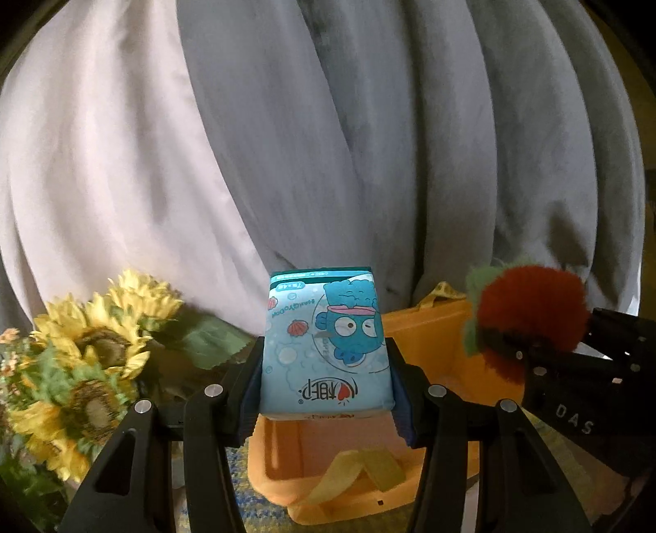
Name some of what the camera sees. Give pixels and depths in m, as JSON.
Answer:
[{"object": "blue tissue pack", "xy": [326, 345], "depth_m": 0.098}, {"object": "yellow strap", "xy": [357, 471], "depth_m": 0.121}, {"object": "red furry plush", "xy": [533, 307], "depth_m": 0.097}, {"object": "orange bin", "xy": [426, 347], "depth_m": 0.313}]

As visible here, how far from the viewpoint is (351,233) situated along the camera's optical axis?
257 mm

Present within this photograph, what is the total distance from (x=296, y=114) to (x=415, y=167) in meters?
0.143

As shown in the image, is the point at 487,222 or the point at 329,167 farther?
the point at 487,222

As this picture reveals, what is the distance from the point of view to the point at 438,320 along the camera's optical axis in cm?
29.8

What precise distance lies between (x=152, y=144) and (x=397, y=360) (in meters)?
0.311

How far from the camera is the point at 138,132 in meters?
0.184

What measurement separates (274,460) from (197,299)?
0.208 meters

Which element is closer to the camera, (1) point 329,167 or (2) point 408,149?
(1) point 329,167

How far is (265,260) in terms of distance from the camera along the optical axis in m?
0.352

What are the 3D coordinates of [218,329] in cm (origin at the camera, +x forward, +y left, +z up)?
(27.9, 12.7, -6.1)

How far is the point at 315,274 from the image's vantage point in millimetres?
122

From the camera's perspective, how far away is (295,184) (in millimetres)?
228

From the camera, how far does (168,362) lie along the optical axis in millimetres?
226

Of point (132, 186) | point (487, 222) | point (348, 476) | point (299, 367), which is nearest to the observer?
point (299, 367)

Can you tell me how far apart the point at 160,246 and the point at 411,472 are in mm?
313

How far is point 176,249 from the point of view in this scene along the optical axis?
250 millimetres

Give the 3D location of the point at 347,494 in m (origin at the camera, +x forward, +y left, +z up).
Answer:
(0.119, -0.015, -0.141)
